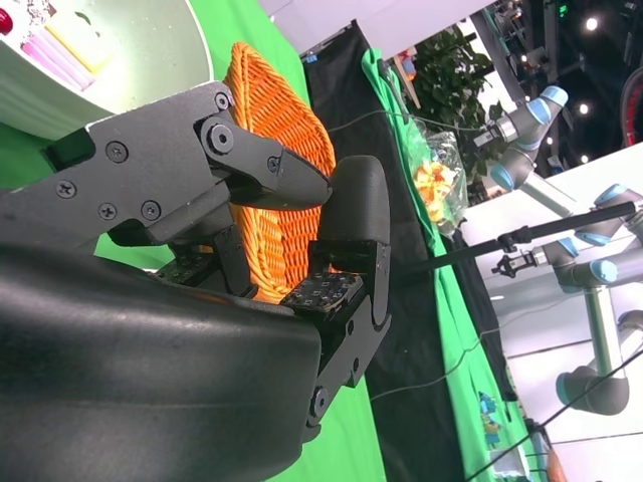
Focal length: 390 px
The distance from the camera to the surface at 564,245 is 1.297m.
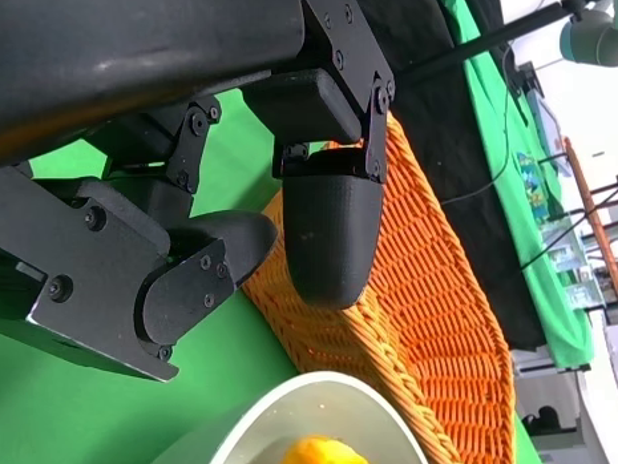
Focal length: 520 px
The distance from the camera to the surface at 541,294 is 0.932m.
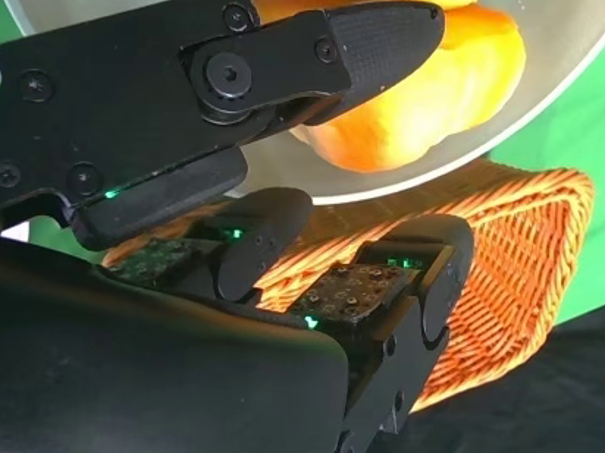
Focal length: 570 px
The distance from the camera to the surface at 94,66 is 0.075m.
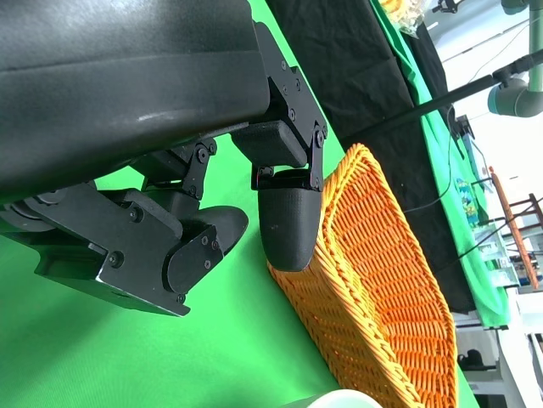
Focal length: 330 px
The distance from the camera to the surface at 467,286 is 0.880m.
